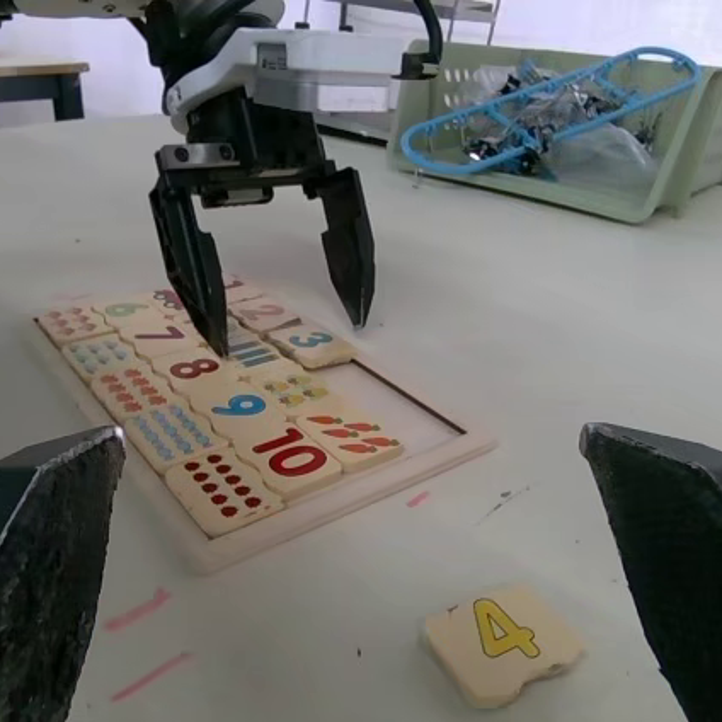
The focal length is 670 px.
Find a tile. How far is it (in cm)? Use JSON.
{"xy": [499, 642], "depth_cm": 17.2}
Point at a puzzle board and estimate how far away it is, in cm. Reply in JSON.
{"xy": [283, 435], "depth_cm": 24.8}
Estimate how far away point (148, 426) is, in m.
0.249
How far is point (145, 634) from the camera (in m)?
0.175
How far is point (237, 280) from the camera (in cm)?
37.2
